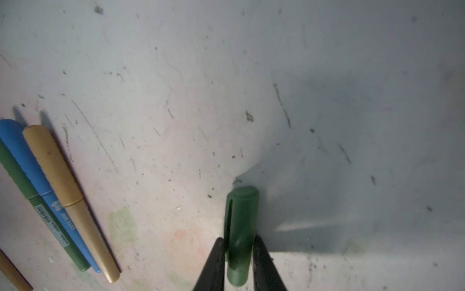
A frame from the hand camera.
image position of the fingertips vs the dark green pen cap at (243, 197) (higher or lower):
Lower
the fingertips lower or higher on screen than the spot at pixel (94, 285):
Higher
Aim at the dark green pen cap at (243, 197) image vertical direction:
Up
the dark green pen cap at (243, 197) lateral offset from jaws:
Right by 3 mm
